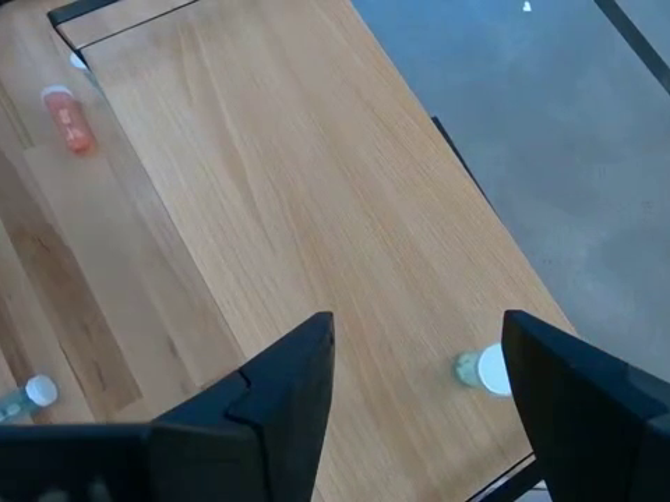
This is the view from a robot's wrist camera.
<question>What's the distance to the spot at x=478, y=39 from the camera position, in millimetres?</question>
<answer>1522 millimetres</answer>
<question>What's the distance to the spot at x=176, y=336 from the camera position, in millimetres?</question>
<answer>440 millimetres</answer>
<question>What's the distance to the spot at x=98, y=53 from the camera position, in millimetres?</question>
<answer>346 millimetres</answer>
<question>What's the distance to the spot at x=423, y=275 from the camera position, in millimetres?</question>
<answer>305 millimetres</answer>
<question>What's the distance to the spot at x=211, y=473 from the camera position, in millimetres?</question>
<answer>47 millimetres</answer>
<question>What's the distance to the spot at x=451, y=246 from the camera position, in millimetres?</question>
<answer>310 millimetres</answer>
